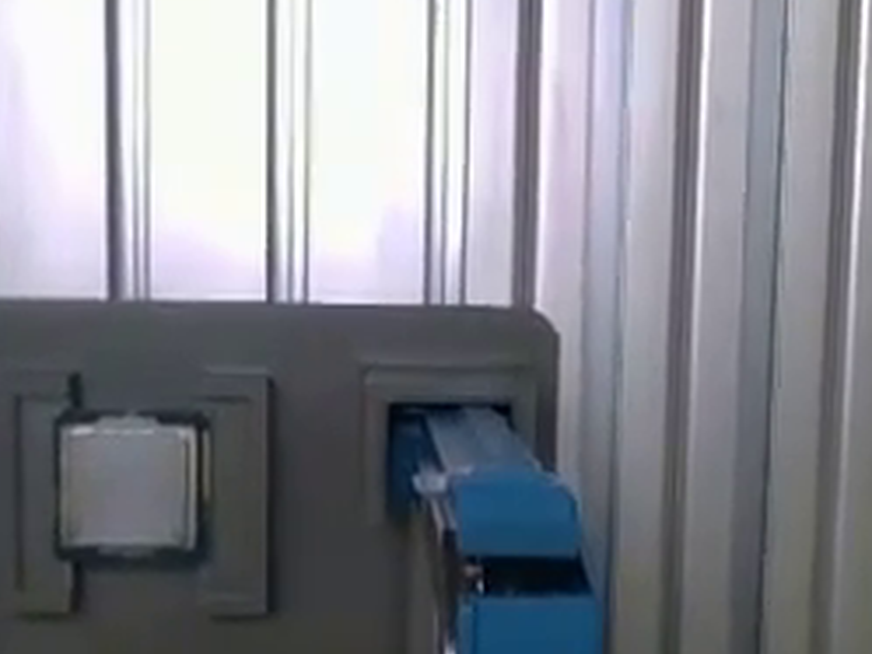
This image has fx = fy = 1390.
If a wiper moved rightward across the whole photo, which would it pass later, the small square chip at x=127, y=487 or the disk at x=502, y=645?
A) the disk
B) the small square chip
A

Sorting objects by depth in ascending order, with depth measured from the camera, which comes last, the small square chip at x=127, y=487 or the disk at x=502, y=645?
A) the disk
B) the small square chip
B

Suppose a straight sweep across the picture passes the small square chip at x=127, y=487 and then the disk at x=502, y=645. Does it end on the right or left side?
A) right
B) left
A

Would the disk at x=502, y=645 need a longer hook than the small square chip at x=127, y=487 to pull it in to the camera?
A) no
B) yes
A

